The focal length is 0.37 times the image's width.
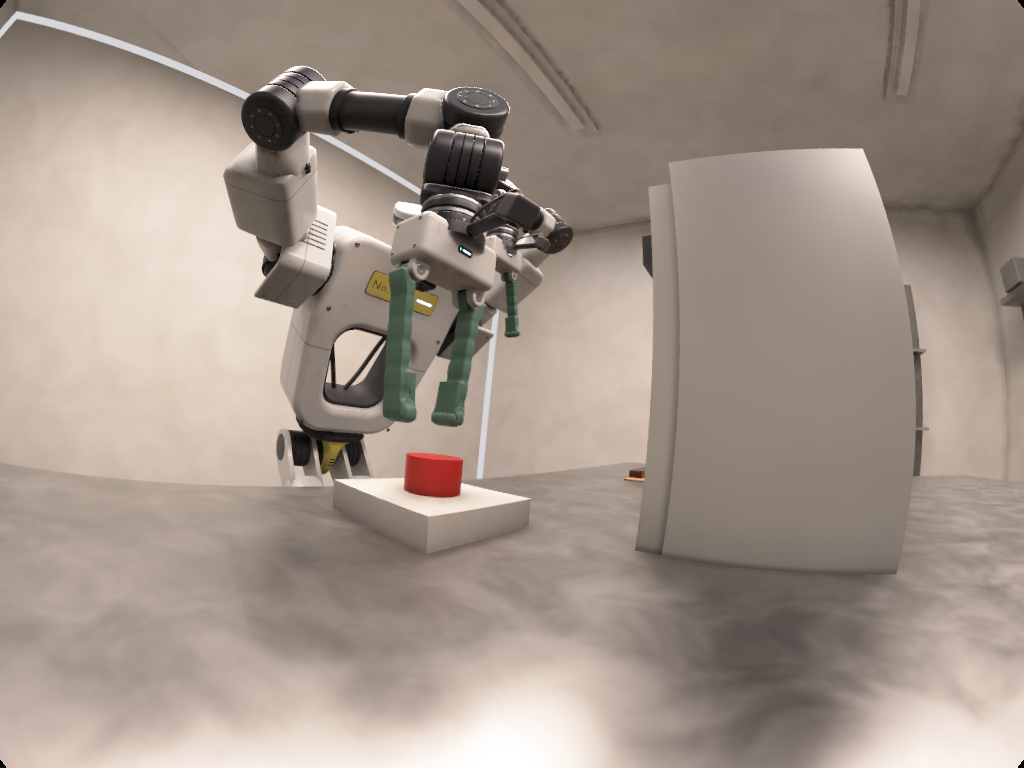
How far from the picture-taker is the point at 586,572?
0.211 metres

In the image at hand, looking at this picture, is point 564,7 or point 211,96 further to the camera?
point 211,96

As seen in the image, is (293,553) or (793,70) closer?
(293,553)

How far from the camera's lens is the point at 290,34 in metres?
1.270

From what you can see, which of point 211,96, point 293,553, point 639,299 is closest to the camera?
point 293,553

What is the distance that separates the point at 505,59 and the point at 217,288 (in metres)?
2.189

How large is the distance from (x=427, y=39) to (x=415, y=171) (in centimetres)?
139.4

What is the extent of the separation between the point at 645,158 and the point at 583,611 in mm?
3011

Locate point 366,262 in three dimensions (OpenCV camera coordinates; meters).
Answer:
(-0.322, -0.269, 0.777)

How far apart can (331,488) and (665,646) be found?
0.347 m

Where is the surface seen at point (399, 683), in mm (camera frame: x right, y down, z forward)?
(-35, 94, 91)

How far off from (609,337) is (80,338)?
3.922m

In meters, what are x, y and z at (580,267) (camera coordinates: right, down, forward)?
(0.673, -1.145, 3.604)

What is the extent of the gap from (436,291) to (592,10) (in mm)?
1749

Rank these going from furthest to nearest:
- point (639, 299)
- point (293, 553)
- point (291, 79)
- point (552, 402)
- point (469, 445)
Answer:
point (469, 445)
point (552, 402)
point (639, 299)
point (291, 79)
point (293, 553)

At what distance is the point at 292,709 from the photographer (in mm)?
65

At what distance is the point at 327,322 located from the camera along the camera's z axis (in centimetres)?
77.8

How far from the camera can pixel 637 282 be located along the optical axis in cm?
324.4

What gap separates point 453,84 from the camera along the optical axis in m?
1.853

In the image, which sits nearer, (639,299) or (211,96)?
(211,96)

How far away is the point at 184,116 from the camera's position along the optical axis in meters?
1.382

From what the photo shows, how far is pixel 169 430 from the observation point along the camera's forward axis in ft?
5.245

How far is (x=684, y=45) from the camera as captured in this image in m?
1.320
